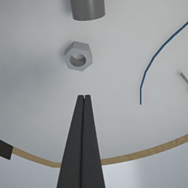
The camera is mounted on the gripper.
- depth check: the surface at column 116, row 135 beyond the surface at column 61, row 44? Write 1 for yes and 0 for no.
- 1
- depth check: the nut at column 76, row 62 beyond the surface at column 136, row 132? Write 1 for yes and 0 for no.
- 0
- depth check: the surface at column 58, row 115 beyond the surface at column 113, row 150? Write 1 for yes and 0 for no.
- 0
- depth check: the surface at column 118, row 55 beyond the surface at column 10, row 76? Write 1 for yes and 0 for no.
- 0
